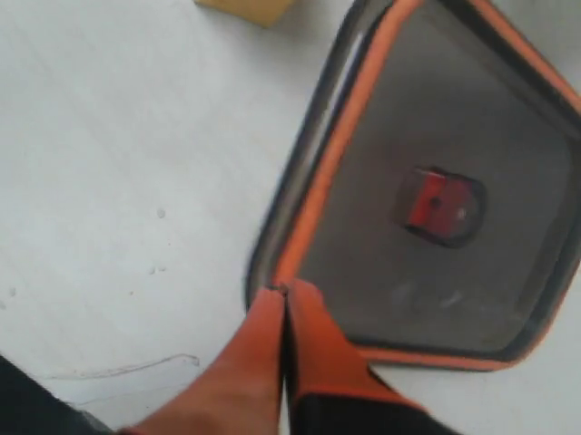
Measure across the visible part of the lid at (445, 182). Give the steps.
Physical size ~ 19.1 cm
Edge pixels: (376, 361), (508, 20)
Size in the image = sqrt((508 - 376)**2 + (361 - 20)**2) = 366 px
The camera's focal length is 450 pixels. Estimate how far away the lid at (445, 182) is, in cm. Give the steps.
Distance from the camera = focal length * physical size / size in the image = 450 * 19.1 / 366 = 23.5 cm
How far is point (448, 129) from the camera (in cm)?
22.9
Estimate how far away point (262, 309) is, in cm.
9.9
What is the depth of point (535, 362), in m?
0.329
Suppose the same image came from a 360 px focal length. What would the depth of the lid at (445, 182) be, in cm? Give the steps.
Distance from the camera = focal length * physical size / size in the image = 360 * 19.1 / 366 = 18.8 cm
